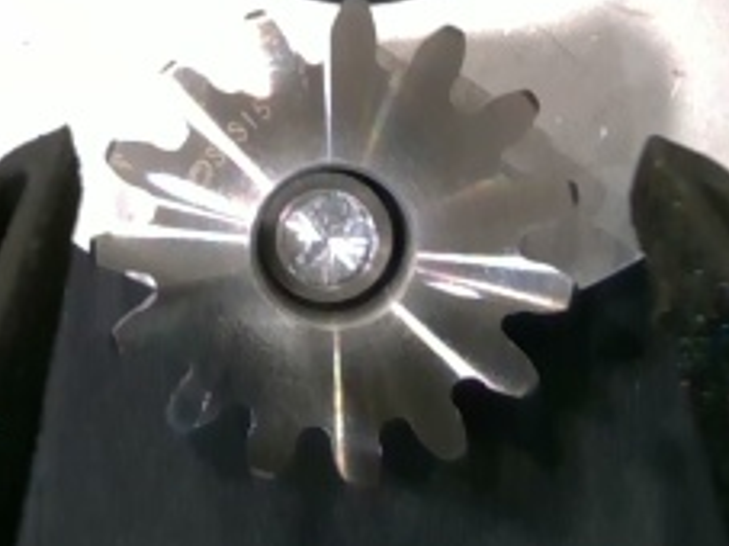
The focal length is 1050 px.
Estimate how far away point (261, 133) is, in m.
0.106
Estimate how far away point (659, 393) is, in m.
0.145
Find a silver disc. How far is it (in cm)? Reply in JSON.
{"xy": [659, 4], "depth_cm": 13.3}
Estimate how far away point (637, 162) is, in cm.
13.5
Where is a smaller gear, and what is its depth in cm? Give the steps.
Location: (345, 213)
Edges: (327, 431), (344, 4)
Size in pixels = √((344 - 327)² + (431 - 4)²) = 427 px
Real size ≈ 4.4 cm
Distance from the camera = focal length · real size / size in pixels = 1050 · 4.4 / 427 = 10.8 cm
